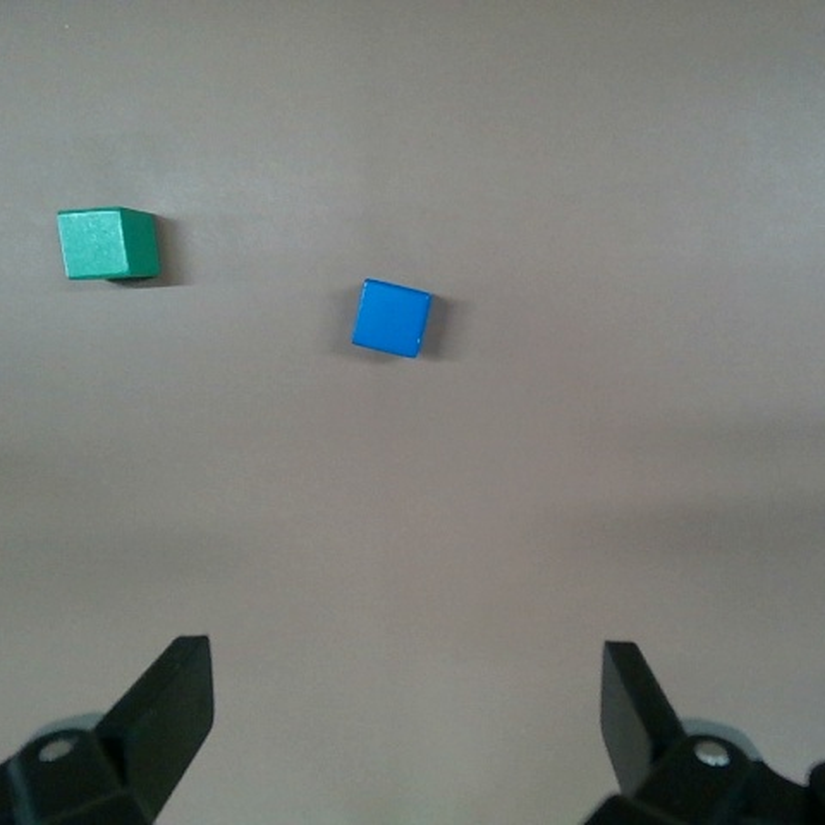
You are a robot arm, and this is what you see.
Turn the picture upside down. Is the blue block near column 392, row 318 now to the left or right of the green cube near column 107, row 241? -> Left.
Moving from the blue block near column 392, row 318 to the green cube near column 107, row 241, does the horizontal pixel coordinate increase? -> No.
